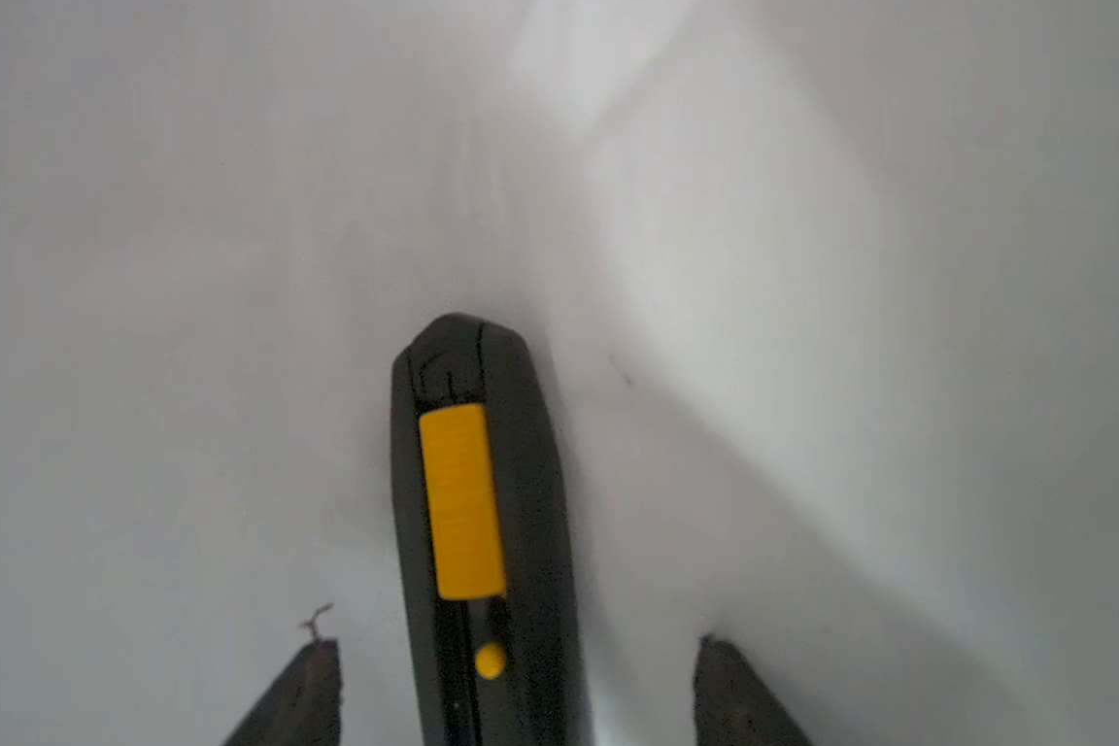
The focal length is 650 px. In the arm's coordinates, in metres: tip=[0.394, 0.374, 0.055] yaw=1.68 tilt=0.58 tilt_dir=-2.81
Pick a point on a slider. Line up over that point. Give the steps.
Slider: at (459, 497)
Going straight down, the gripper lands at: (527, 640)
Error right in the image ≈ -0.012 m
Error up in the image ≈ 0.022 m
Image right, in the arm's axes = (cos(yaw), sin(yaw)) = (cos(1.68), sin(1.68)) = (-0.109, 0.994)
Image up, in the arm's axes = (-sin(yaw), cos(yaw)) = (-0.994, -0.109)
Move = error right × image right + error up × image up = -0.012 × (-0.109, 0.994) + 0.022 × (-0.994, -0.109) = (-0.021, -0.014) m
Goal = tip + move = (0.394, 0.374) + (-0.021, -0.014) = (0.373, 0.360) m
Distance to move = √((-0.021)² + (-0.014)²) = 0.025 m
Lined up to begin with (within 0.02 m)? 0.025 ≥ 0.02, so no
